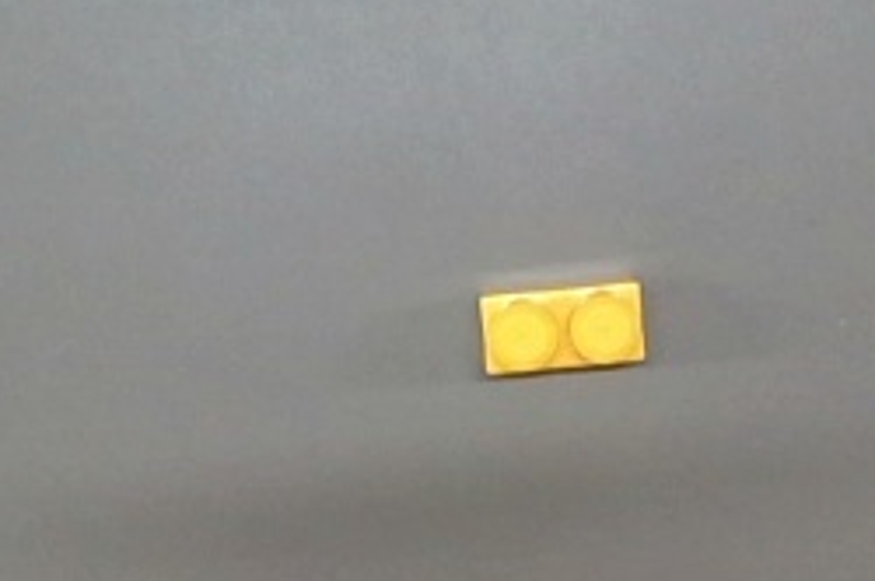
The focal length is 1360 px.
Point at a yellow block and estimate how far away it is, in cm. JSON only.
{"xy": [589, 327], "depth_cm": 52.8}
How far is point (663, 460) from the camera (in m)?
0.575
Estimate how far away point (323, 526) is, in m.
0.578
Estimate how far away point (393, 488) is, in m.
0.576
